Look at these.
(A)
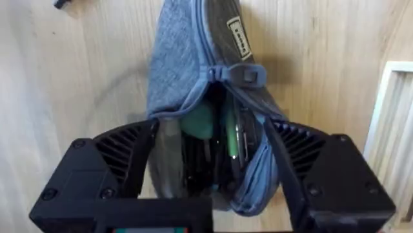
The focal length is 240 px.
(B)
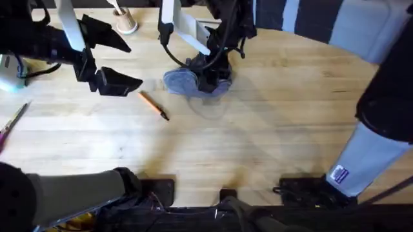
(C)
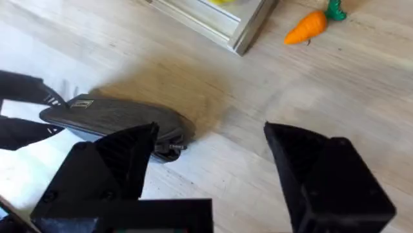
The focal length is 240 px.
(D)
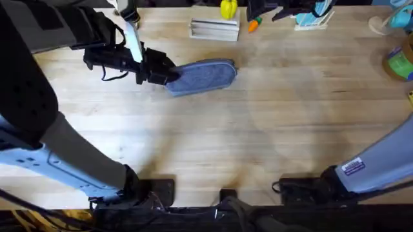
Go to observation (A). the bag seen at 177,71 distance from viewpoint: 21.3 cm
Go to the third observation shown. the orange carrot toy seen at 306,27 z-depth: 30.2 cm
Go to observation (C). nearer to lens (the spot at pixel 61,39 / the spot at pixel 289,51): the spot at pixel 289,51
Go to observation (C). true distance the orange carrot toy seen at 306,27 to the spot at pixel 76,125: 34.0 cm
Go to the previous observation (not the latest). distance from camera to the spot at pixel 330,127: 31.9 cm
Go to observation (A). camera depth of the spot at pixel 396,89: 26.7 cm
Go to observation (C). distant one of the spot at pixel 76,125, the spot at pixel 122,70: the spot at pixel 122,70
